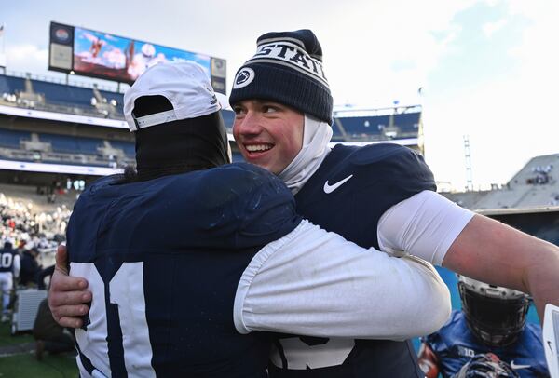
[request] From the camera, how far is the white head wrap? Measure in feet.
[reply] About 4.9 ft.
[request] How far back from the lens is the white sleeve at (338,290)? Measure in feet.
[reply] About 3.8 ft.
[request] Would the white jersey number at (311,353) be more than 2.8 ft from the camera in this shot?
[reply] Yes.
